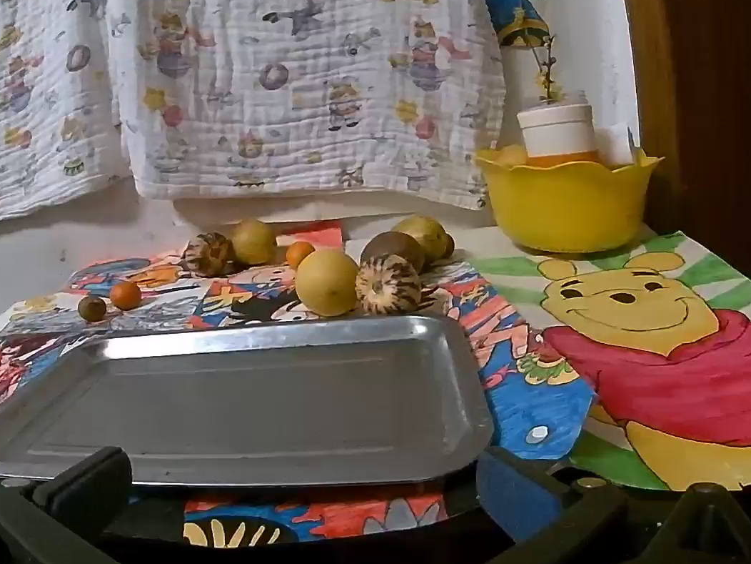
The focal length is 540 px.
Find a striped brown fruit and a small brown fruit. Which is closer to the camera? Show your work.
Striped brown fruit: pixel (387, 279), depth: about 39.5 cm
Small brown fruit: pixel (93, 309), depth: about 50.9 cm
Compare the depths: 39.5 < 50.9
Answer: striped brown fruit
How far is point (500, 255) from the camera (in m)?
0.540
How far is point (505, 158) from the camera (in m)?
0.548
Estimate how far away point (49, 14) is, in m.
0.585
